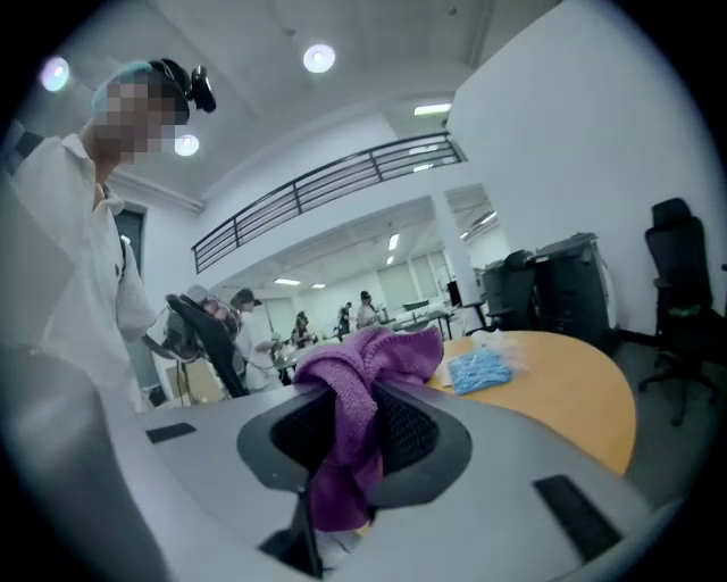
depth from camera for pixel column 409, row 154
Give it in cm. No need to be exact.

255 centimeters.

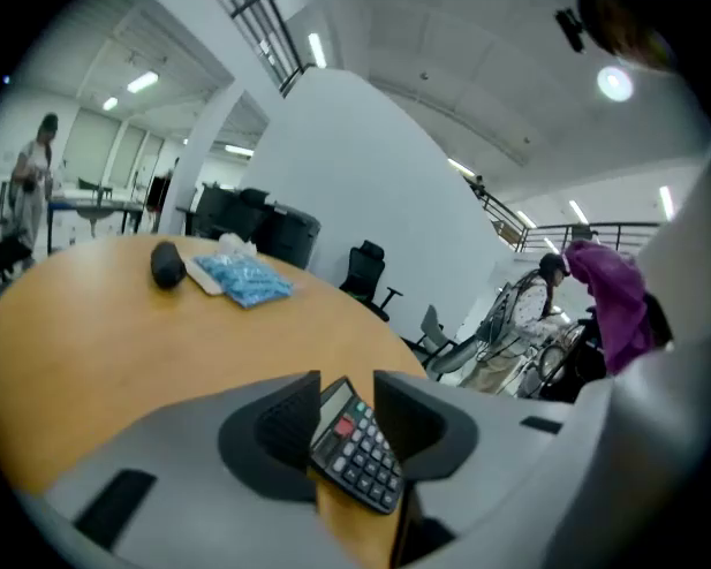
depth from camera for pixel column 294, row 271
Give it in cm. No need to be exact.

76 centimeters.

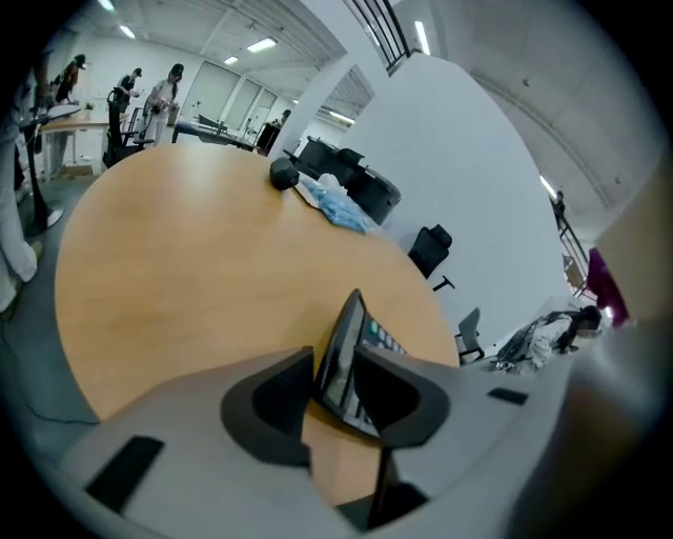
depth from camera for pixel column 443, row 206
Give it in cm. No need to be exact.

173 centimeters.

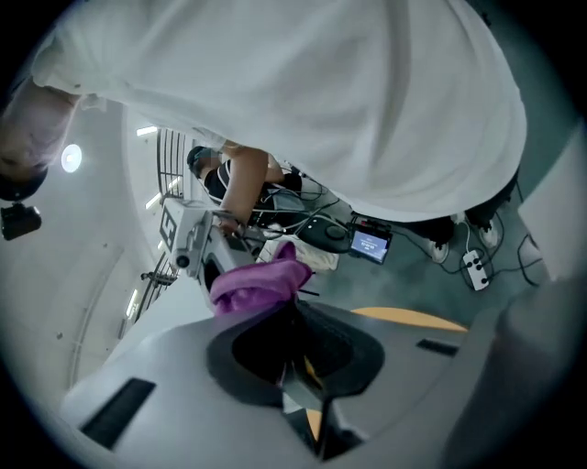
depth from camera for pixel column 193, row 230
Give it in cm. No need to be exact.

15 centimeters.

